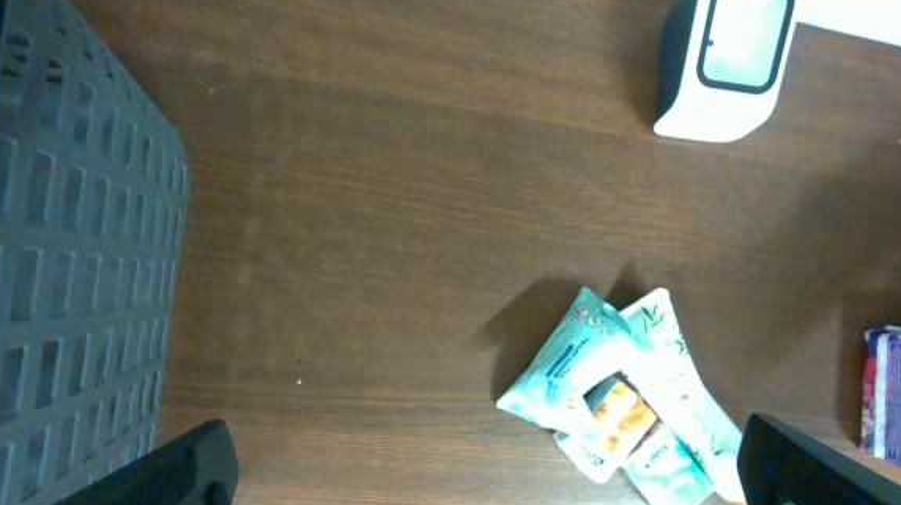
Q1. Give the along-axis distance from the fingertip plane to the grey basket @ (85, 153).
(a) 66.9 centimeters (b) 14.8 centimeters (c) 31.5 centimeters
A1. b

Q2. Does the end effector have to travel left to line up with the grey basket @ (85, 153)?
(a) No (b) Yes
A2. b

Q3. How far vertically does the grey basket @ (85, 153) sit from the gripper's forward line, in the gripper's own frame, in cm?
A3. up: 1.9 centimeters

